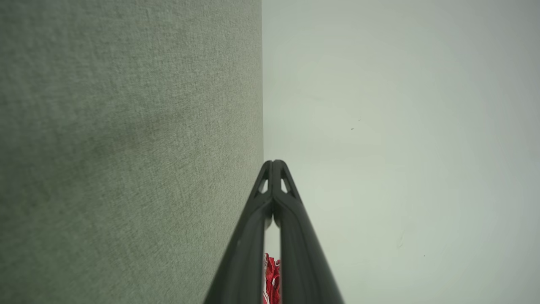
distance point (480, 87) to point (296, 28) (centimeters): 40.2
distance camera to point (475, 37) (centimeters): 36.9
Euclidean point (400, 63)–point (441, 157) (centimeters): 23.2
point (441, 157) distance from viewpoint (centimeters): 44.6
